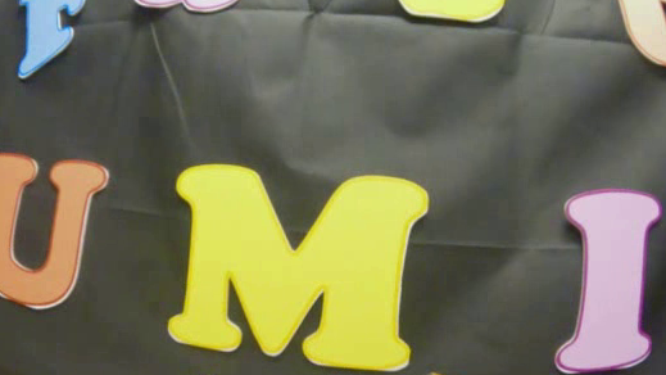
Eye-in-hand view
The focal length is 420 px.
Q1. What is the distance between the camera and point x=317, y=75 (millimeters)?
A1. 596 millimetres

Q2. What is the distance between the camera and point x=461, y=82 (millimeters)?
A2. 575 millimetres

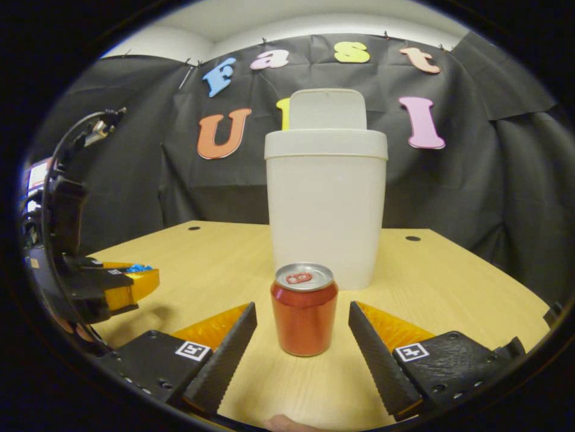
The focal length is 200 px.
Q3. What is the distance between the camera and point x=185, y=279 (millimeters)?
A3. 347 millimetres

Q4. What is the distance between the camera and point x=224, y=194 (millimeters)?
A4. 892 millimetres

